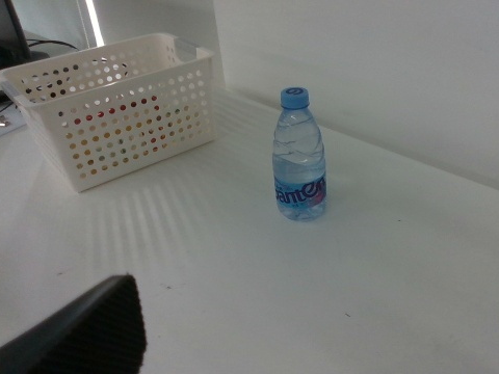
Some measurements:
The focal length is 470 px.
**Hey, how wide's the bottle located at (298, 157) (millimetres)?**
About 60 millimetres, judging by the image.

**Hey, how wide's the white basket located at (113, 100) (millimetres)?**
About 262 millimetres, judging by the image.

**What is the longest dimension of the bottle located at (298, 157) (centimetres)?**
16.3 centimetres or so.

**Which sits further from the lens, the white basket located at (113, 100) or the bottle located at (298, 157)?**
Looks like the white basket.

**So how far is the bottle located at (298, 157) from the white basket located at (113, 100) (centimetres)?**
Roughly 28.6 centimetres.

